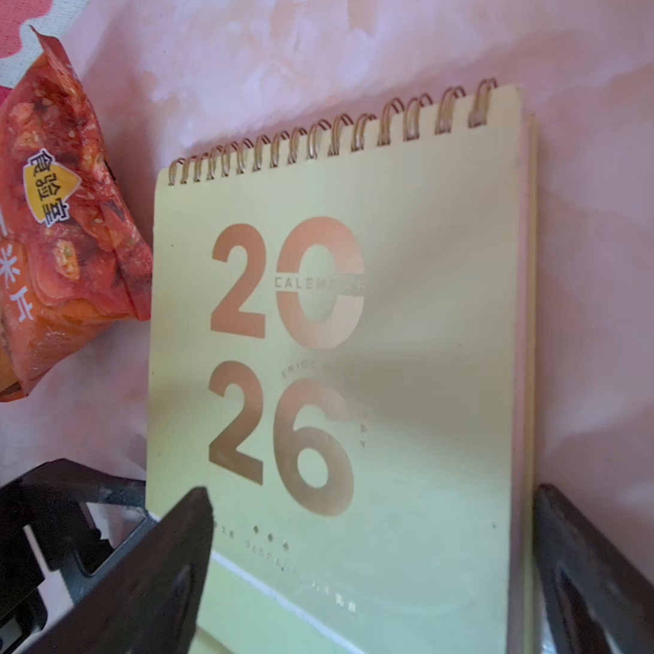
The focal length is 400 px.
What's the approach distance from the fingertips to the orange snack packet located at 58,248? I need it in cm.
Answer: 9.4 cm
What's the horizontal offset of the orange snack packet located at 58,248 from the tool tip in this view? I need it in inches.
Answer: left by 5.1 in
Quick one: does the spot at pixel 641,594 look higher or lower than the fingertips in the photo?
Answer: lower
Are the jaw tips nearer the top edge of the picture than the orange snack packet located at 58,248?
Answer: no
